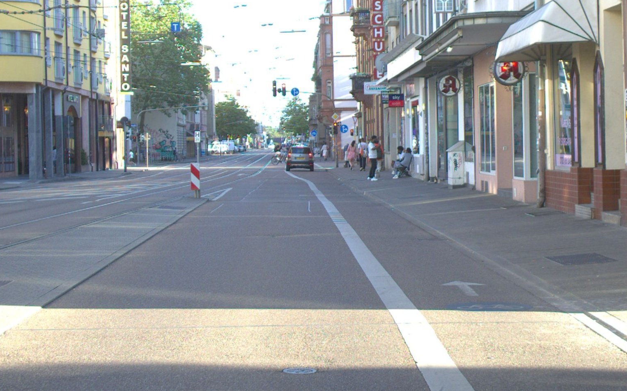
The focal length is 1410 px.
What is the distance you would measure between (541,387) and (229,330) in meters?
3.36

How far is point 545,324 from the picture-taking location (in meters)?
11.3

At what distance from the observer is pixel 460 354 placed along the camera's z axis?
9.92m

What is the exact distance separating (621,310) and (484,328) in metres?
1.72

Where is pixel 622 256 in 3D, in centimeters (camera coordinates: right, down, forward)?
(373, 73, 1695)

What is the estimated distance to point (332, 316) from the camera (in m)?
12.1

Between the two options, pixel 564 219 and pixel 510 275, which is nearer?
pixel 510 275

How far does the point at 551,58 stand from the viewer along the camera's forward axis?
86.2 ft

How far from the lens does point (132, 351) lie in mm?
10224

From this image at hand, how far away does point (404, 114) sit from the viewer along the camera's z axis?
68927 millimetres

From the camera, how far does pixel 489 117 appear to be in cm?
3668

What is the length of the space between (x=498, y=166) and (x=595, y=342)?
2508cm

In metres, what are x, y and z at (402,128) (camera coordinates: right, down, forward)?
(4.34, -3.26, 68.86)

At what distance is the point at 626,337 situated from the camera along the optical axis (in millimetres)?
10585

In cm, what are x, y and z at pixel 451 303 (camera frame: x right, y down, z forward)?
(127, 99, 1296)

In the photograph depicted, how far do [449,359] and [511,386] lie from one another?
1157mm

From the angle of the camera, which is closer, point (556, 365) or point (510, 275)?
point (556, 365)

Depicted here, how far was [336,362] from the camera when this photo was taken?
9634 mm

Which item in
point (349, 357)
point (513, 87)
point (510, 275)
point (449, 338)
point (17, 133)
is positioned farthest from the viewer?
point (17, 133)

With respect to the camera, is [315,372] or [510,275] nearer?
[315,372]

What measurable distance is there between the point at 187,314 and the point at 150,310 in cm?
60

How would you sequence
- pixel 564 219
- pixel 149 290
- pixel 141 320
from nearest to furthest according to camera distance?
pixel 141 320 < pixel 149 290 < pixel 564 219

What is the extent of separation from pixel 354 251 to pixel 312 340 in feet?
29.7
